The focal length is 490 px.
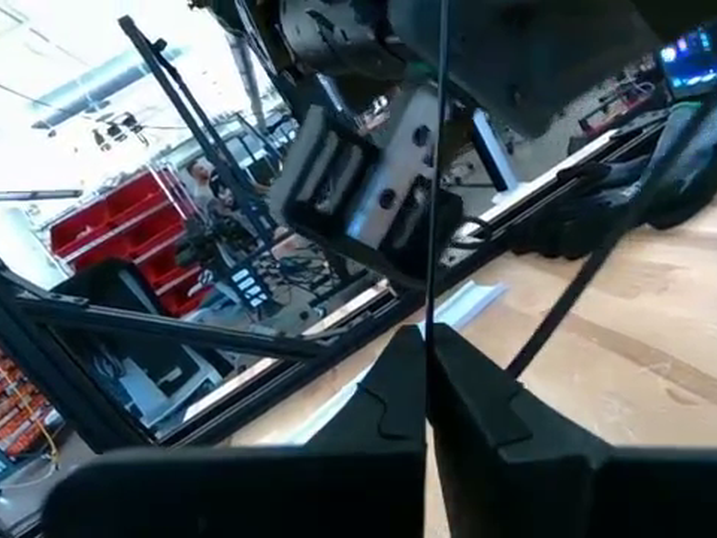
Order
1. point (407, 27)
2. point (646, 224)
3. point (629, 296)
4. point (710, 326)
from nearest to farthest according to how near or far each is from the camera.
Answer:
point (407, 27) < point (710, 326) < point (629, 296) < point (646, 224)

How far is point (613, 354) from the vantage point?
0.952ft

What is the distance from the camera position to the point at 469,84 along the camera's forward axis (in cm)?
12.8

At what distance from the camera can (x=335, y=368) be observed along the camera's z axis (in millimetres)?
523

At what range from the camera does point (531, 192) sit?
2.028ft

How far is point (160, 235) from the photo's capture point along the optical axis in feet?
11.523

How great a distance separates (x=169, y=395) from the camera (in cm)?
178.6

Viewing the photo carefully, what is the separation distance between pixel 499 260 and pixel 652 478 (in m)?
0.511

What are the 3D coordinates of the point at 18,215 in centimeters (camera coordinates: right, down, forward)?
(-229.9, -36.0, 339.4)

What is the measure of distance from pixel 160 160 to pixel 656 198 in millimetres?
3602

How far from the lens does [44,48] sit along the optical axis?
130.75 inches

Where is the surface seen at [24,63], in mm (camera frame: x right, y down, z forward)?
(-2204, -1361, 3310)

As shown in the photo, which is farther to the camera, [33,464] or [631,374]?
[33,464]

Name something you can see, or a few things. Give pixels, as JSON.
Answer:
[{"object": "thin black strip", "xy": [432, 269]}]

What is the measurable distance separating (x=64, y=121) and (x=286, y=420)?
12.117 feet

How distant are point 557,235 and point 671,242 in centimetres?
10.1

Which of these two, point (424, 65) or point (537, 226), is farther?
point (537, 226)

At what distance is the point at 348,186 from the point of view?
0.146 meters
